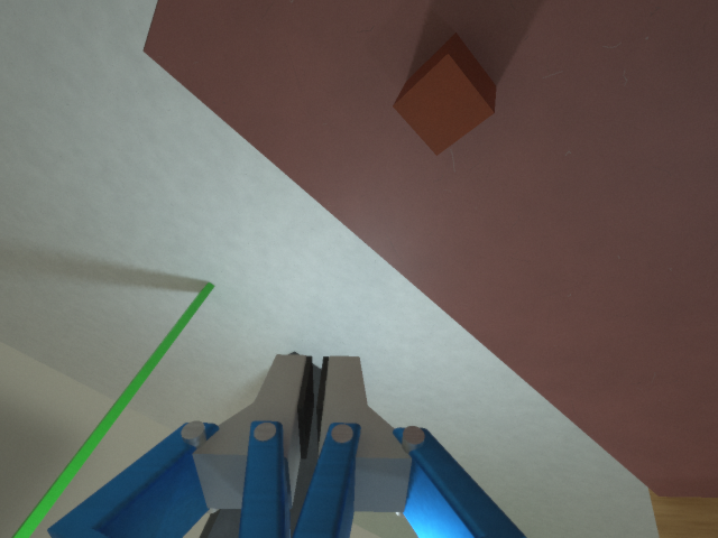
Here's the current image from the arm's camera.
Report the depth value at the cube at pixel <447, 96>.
About 21.5 cm.
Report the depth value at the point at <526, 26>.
About 21.6 cm.
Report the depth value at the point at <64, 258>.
About 189.1 cm.
